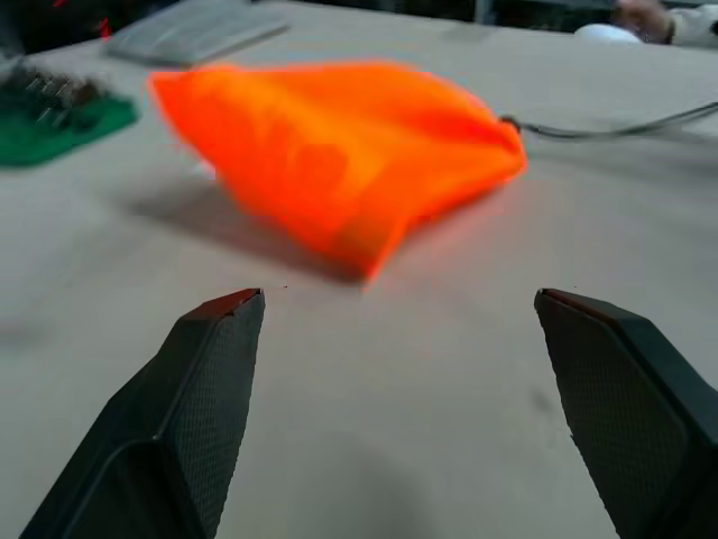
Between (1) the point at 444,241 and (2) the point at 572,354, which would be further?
(1) the point at 444,241

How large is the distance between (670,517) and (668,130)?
0.338 m

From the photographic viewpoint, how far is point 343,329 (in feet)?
0.586

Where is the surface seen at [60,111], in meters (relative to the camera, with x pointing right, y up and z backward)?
(-0.218, 0.115, -0.320)

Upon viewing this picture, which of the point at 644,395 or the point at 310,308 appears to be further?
the point at 310,308

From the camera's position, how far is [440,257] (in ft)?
0.705

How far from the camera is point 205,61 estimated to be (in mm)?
477

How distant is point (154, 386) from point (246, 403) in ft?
0.089

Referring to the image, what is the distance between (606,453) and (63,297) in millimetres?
215

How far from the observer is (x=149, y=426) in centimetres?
5.8

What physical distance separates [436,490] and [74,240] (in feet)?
0.710

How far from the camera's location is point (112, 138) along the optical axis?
1.103ft

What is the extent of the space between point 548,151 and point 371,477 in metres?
0.250

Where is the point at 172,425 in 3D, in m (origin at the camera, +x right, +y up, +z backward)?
(-0.025, -0.021, -0.059)

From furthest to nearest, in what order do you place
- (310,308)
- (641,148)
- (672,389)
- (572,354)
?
(641,148) > (310,308) > (572,354) > (672,389)

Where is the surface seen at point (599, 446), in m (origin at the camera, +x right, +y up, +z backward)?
(0.042, -0.031, -0.076)

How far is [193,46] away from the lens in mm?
487

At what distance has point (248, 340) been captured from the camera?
0.091 metres

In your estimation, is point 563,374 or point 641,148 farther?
point 641,148

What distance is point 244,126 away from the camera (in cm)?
20.6

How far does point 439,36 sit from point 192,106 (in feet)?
1.533

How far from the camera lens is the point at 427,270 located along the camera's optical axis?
0.207 m

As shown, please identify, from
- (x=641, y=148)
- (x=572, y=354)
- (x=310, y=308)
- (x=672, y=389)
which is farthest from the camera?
(x=641, y=148)
